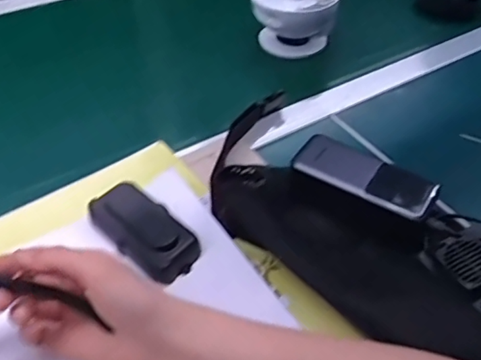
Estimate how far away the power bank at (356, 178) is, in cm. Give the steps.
Edges: (301, 148), (432, 206)
True size ≈ 12.8 cm
Apparent size = √((432 - 301)² + (206 - 148)²) = 143 px
Focal length ≈ 540 px
Depth = focal length · true size / apparent size = 540 · 12.8 / 143 = 48.3 cm
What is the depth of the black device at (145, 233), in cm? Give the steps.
Edges: (103, 194), (190, 271)
True size ≈ 10.1 cm
Apparent size = √((190 - 103)² + (271 - 194)²) = 116 px
Depth = focal length · true size / apparent size = 540 · 10.1 / 116 = 47.0 cm
